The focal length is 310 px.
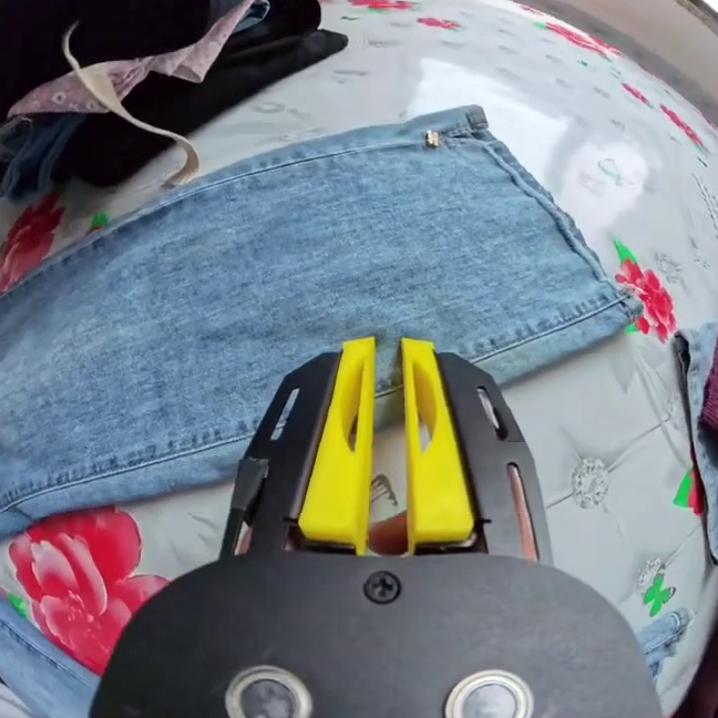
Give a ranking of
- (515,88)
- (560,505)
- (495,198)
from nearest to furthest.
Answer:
(560,505)
(495,198)
(515,88)

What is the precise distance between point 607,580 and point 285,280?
0.339m

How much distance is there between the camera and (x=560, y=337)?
0.639 feet

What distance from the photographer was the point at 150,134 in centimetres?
24.0

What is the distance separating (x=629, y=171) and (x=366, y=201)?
0.391m

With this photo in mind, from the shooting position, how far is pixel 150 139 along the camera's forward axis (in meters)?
0.245

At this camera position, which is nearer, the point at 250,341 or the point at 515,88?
the point at 250,341

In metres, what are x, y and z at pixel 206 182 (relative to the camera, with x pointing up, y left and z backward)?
(0.161, 0.143, -0.242)

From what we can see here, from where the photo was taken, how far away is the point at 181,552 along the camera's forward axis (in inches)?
6.65

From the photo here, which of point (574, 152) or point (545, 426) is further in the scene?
point (574, 152)

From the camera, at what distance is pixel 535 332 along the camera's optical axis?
19.6 cm

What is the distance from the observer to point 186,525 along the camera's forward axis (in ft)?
0.574

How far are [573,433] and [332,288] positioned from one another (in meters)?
0.203

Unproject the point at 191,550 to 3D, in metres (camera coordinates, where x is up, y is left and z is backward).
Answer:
(-0.127, 0.112, -0.170)

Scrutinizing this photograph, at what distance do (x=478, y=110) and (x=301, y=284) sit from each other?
277 millimetres

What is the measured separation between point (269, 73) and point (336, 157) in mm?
219

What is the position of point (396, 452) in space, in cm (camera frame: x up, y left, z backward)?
(-5.8, -2.2, -18.7)

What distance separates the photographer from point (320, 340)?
20.1cm

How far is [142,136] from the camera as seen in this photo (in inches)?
9.29

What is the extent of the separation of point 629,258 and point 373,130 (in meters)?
0.293

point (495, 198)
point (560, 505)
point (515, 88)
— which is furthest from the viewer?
point (515, 88)

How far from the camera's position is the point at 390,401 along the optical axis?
19.1 cm

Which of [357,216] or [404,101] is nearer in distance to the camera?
[357,216]
